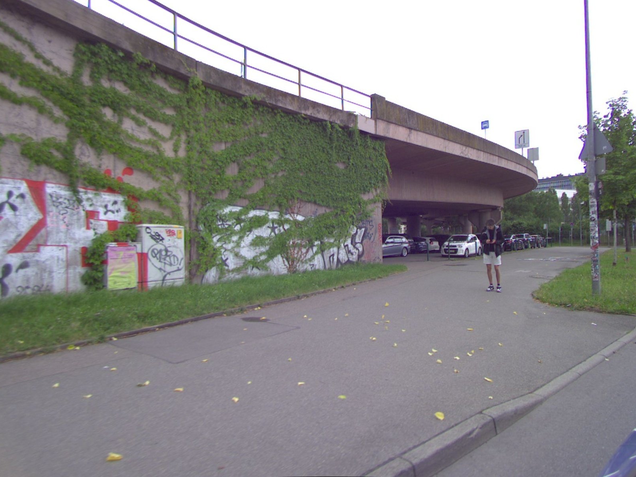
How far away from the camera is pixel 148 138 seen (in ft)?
30.8

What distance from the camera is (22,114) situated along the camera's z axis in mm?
7170

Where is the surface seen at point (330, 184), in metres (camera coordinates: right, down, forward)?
(0.48, -1.96, 14.79)

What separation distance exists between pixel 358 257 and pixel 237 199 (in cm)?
639

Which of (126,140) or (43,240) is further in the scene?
(126,140)

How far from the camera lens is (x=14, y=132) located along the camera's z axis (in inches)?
277

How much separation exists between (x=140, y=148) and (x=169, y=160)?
30.3 inches

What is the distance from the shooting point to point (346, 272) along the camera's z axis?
13.0 m

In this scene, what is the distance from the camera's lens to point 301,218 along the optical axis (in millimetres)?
13733

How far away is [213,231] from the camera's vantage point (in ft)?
35.6

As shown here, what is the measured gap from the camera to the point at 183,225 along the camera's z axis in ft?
32.0

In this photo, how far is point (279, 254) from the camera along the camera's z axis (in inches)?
509

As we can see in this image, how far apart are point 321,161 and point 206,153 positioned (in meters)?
4.86

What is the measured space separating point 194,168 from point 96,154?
249 cm

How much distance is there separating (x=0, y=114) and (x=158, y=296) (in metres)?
3.97

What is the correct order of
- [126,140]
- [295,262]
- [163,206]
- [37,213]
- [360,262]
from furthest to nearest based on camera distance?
[360,262] > [295,262] > [163,206] > [126,140] > [37,213]

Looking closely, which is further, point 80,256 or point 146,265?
point 146,265

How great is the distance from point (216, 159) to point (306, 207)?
12.8ft

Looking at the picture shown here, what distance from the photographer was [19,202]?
7.09 meters

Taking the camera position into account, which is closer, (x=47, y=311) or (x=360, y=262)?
(x=47, y=311)

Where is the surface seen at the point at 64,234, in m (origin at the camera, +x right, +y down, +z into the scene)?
(-4.88, -0.08, 7.76)

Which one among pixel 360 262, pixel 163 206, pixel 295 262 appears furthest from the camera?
pixel 360 262

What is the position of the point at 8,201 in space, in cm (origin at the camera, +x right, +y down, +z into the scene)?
(-528, -60, 690)
